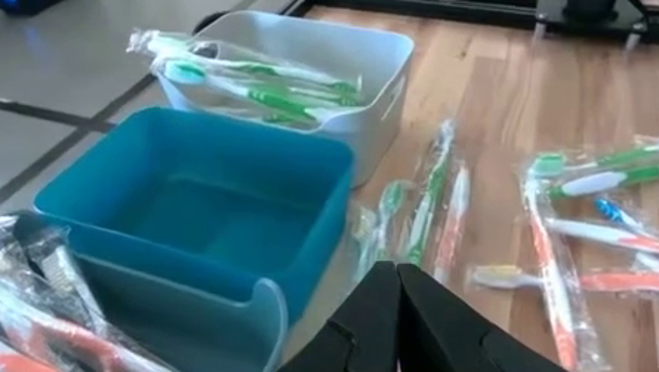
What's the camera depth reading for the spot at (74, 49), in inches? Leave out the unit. 104.0
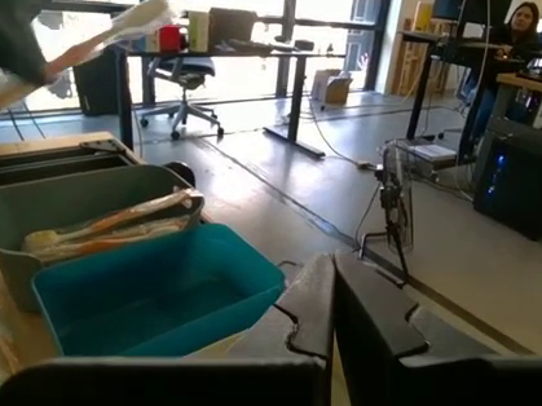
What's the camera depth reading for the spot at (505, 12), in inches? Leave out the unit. 101.4
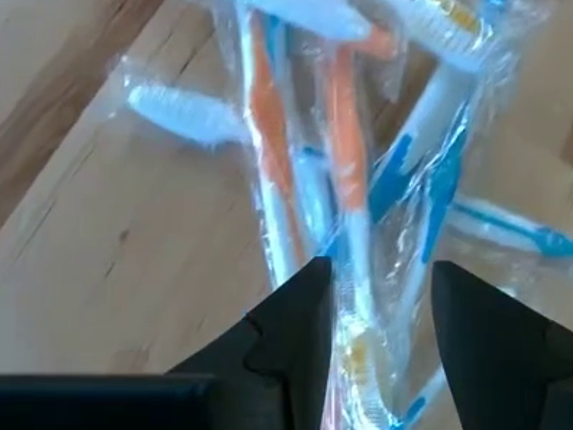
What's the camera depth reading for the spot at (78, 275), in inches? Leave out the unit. 6.0
